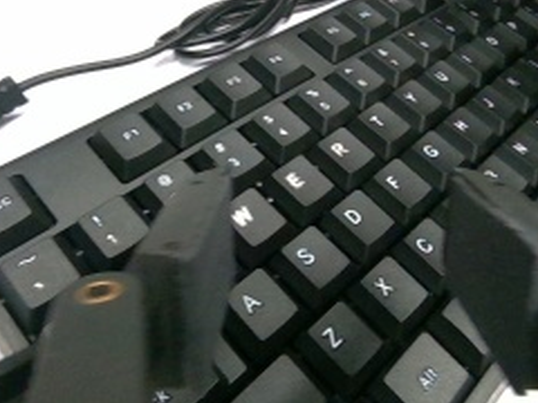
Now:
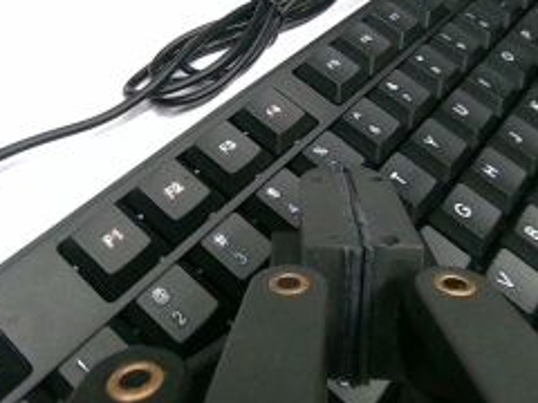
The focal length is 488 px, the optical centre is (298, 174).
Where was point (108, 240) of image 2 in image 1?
[127, 136]
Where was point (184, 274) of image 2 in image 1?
[186, 167]
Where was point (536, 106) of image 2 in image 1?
[512, 81]
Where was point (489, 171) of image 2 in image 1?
[460, 125]
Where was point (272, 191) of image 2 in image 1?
[267, 118]
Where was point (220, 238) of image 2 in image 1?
[220, 145]
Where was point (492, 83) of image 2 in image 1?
[473, 60]
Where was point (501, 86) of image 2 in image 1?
[481, 62]
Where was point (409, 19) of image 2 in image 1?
[406, 3]
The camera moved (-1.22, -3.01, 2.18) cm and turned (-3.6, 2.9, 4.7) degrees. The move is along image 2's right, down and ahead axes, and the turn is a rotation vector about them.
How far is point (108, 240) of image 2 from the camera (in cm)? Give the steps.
In image 1: (127, 136)
Lens distortion: small
Corrected for the turn = (127, 136) rotated by (3.6, -2.9, -4.7) degrees = (94, 120)
Parallax in y = 120 - 240 = -120 px
Pixels from centre = 120 - 174 = -54 px
Depth = (focal length * move down - pixels from centre * move ahead) / parallax = (488 * (-3.01) - (-54) * 2.18) / (-120) = (-1468.88 - (-117.72)) / (-120) = -1351.16 / (-120) = 11.3 cm
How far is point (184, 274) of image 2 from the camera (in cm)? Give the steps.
In image 1: (186, 167)
Lens distortion: small
Corrected for the turn = (186, 167) rotated by (3.6, -2.9, -4.7) degrees = (158, 146)
Parallax in y = 146 - 274 = -128 px
Pixels from centre = 146 - 174 = -28 px
Depth = (focal length * move down - pixels from centre * move ahead) / parallax = (488 * (-3.01) - (-28) * 2.18) / (-128) = (-1468.88 - (-61.04)) / (-128) = -1407.84 / (-128) = 11.0 cm
